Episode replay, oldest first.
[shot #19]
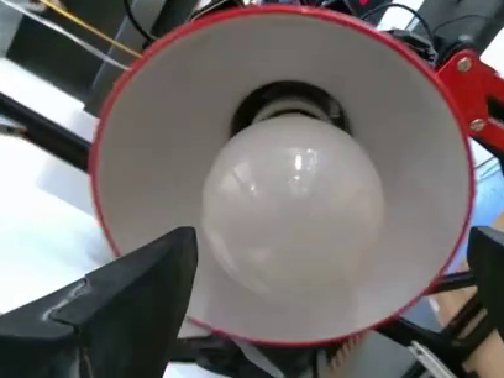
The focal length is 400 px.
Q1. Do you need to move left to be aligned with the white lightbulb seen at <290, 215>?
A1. Yes

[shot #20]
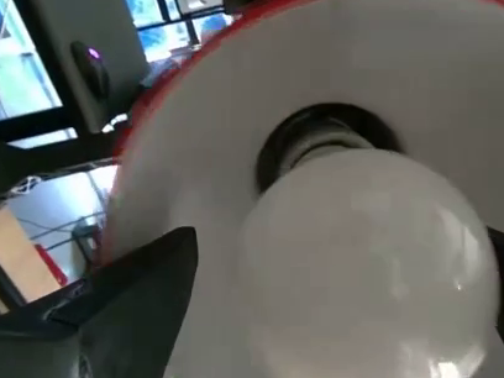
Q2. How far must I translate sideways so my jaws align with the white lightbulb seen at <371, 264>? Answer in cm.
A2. right by 0.3

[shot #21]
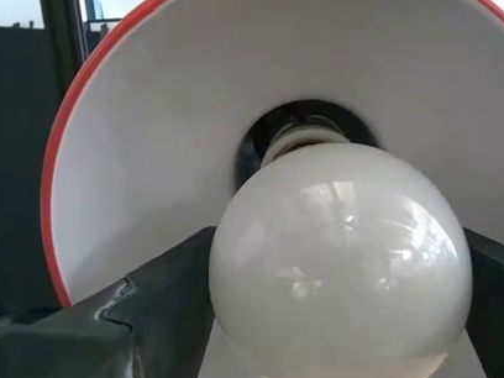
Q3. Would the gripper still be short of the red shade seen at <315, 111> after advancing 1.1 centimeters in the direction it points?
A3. Yes

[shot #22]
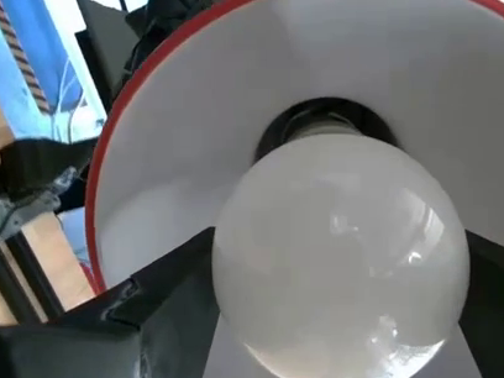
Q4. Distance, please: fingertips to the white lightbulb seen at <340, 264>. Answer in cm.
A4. 3.0

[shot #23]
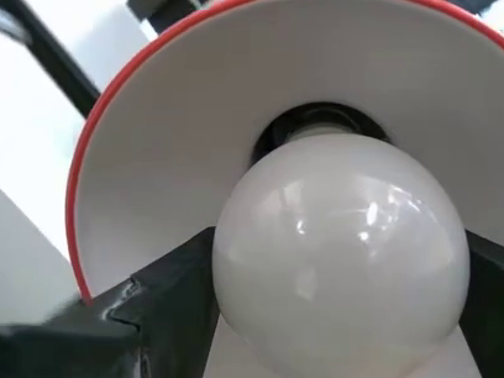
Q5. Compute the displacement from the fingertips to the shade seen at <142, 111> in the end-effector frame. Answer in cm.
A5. left by 5.4, up by 3.3, forward by 1.4

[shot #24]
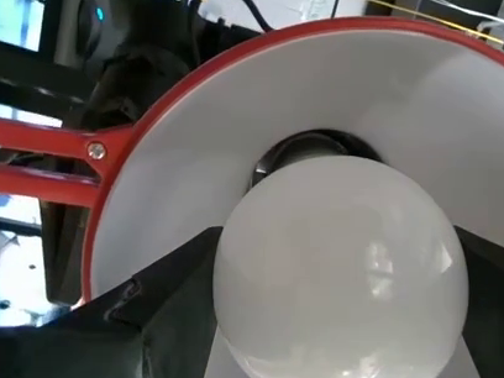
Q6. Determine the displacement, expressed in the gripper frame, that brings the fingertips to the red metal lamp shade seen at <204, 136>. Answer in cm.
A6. left by 3.9, up by 2.4, forward by 2.1

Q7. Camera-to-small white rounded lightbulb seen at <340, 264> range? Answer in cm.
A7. 8.2

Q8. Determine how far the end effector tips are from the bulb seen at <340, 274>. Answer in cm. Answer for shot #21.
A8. 3.6

